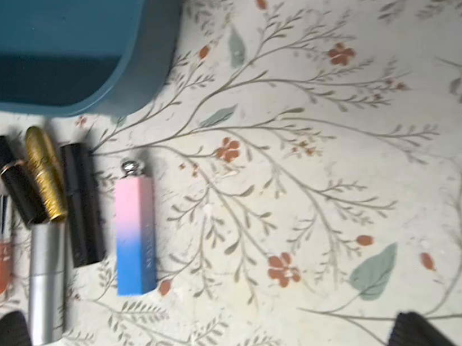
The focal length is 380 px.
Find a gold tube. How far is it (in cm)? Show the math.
Position in the image: (43, 162)
Edges: (32, 126), (60, 220)
Apparent size = √((60 − 32)² + (220 − 126)²) = 98 px
Actual size ≈ 7.3 cm
Depth = focal length × actual size / apparent size = 380 × 7.3 / 98 = 28.3 cm
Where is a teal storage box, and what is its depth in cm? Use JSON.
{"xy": [35, 9], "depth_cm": 33.1}
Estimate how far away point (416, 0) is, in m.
0.226
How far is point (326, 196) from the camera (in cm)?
22.5
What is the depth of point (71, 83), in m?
0.304
